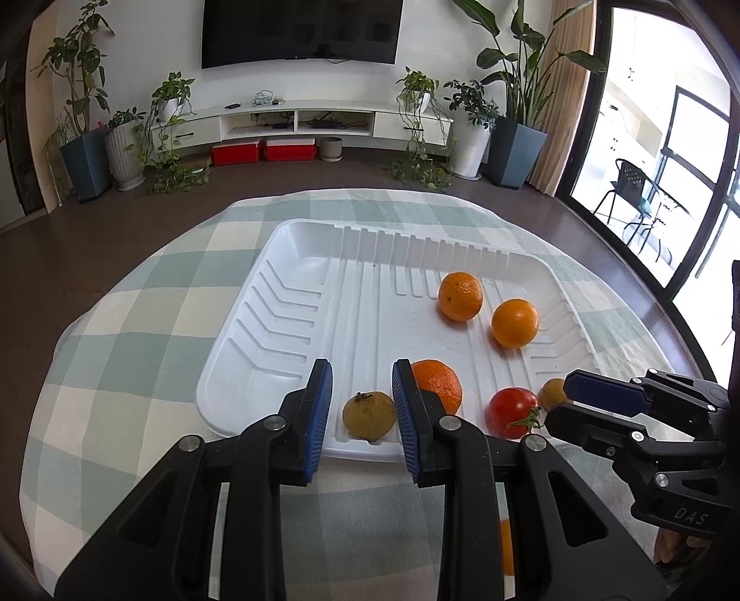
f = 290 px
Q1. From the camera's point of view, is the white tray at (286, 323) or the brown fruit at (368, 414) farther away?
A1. white tray

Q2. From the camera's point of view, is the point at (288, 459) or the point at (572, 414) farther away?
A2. point at (572, 414)

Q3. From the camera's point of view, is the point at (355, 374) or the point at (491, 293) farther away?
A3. point at (491, 293)

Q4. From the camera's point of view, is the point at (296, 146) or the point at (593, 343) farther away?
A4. point at (296, 146)

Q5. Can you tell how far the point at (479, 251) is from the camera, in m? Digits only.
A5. 0.258

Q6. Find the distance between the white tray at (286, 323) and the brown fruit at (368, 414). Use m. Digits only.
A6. 0.098

